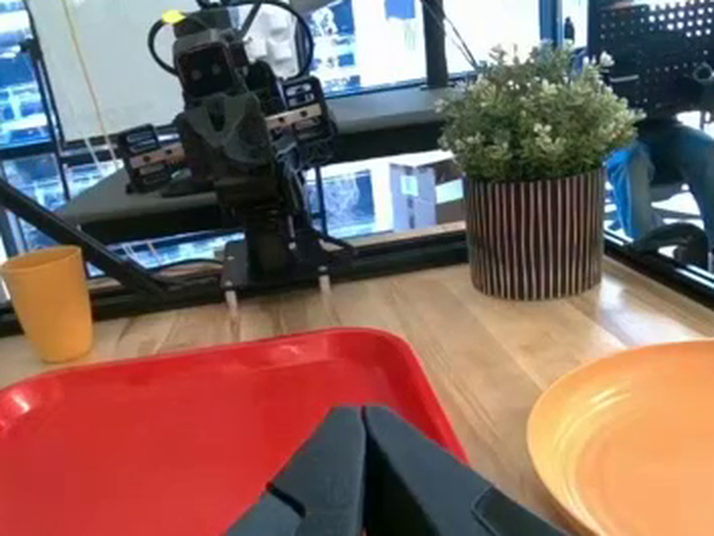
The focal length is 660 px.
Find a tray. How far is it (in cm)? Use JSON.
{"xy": [110, 462], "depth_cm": 45.7}
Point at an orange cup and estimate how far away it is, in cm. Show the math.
Pixel: (41, 274)
Edge pixels: (17, 312), (88, 298)
Apparent size = √((88 − 17)² + (312 − 298)²) = 72 px
Actual size ≈ 6.8 cm
Depth = focal length × actual size ÷ apparent size = 660 × 6.8 ÷ 72 = 62.3 cm
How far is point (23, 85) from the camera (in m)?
3.097
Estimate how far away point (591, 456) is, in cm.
39.0
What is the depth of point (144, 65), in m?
3.053
